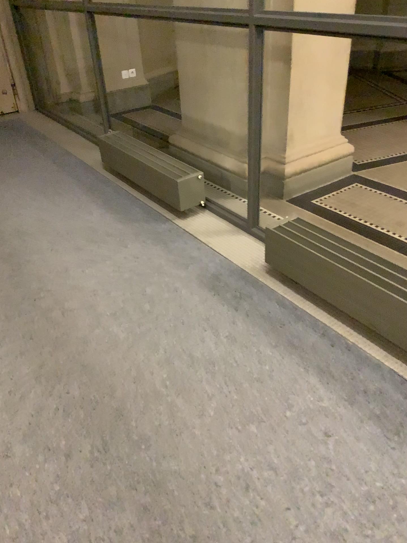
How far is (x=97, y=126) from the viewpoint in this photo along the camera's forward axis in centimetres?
477

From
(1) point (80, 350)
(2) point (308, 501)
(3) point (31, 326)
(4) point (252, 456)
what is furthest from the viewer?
(3) point (31, 326)

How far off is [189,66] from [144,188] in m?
0.98

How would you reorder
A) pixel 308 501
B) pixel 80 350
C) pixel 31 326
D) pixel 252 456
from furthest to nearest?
pixel 31 326 > pixel 80 350 > pixel 252 456 > pixel 308 501

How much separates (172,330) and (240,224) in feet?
3.49

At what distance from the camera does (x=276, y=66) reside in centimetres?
282

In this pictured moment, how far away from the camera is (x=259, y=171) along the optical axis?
3.12m

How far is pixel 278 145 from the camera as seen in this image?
10.2 ft

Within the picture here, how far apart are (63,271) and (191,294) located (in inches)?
30.3

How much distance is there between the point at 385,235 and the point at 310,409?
1.37 m

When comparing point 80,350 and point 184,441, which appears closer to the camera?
point 184,441

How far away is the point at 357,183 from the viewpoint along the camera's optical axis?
331 cm

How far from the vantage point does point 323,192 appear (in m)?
3.21

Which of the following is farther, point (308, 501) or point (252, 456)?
point (252, 456)

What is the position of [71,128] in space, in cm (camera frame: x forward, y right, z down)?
(485, -142, -154)

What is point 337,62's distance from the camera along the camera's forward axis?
9.83ft

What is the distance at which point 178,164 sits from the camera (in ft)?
9.73

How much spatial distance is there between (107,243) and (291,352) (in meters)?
1.38

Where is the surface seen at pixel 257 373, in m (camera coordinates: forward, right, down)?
(1.80, 0.21, 0.41)

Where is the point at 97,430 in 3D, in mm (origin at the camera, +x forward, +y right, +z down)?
(1619, -379, 570)

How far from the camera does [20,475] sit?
1.49m

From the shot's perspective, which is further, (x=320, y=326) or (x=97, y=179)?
(x=97, y=179)

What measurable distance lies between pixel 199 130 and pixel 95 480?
2712 mm
